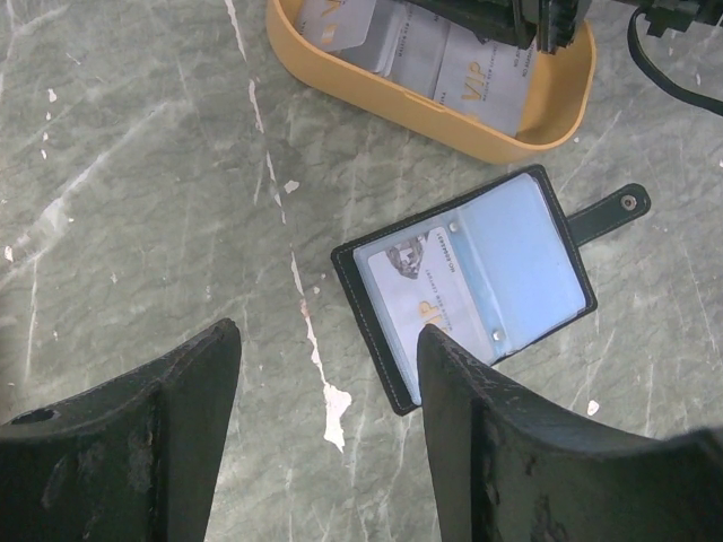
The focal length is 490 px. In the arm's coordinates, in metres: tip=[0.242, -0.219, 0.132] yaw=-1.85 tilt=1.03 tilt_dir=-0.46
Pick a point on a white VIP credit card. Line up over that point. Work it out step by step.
White VIP credit card: at (487, 68)
Spot straight below the gripper: (268, 329)
Gap right in the picture ≈ 0.124 m
Gap up in the picture ≈ 0.162 m
Picture right, in the arm's axes = (cos(yaw), sin(yaw)) = (cos(-1.85), sin(-1.85)) = (-0.276, -0.961)
Picture up, in the arm's axes = (-sin(yaw), cos(yaw)) = (0.961, -0.276)
Move = gap right × picture right + gap up × picture up = 0.124 × (-0.276, -0.961) + 0.162 × (0.961, -0.276) = (0.121, -0.164) m
New position = tip + move = (0.242, -0.219) + (0.121, -0.164) = (0.363, -0.383) m
Distance to move = √(0.121² + (-0.164)²) = 0.204 m
Lined up to begin with (within 0.02 m)? 0.204 ≥ 0.02, so no
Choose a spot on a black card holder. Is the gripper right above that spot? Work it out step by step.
Black card holder: at (626, 203)
Spot straight below the gripper: (268, 329)
Gap right in the picture ≈ 0.243 m
Gap up in the picture ≈ 0.091 m
Picture right, in the arm's axes = (cos(yaw), sin(yaw)) = (cos(-1.85), sin(-1.85)) = (-0.276, -0.961)
Picture up, in the arm's axes = (-sin(yaw), cos(yaw)) = (0.961, -0.276)
Move = gap right × picture right + gap up × picture up = 0.243 × (-0.276, -0.961) + 0.091 × (0.961, -0.276) = (0.020, -0.259) m
New position = tip + move = (0.242, -0.219) + (0.020, -0.259) = (0.262, -0.478) m
Distance to move = √(0.020² + (-0.259)²) = 0.260 m
Lined up (within 0.02 m)? 0.260 ≥ 0.02, so no
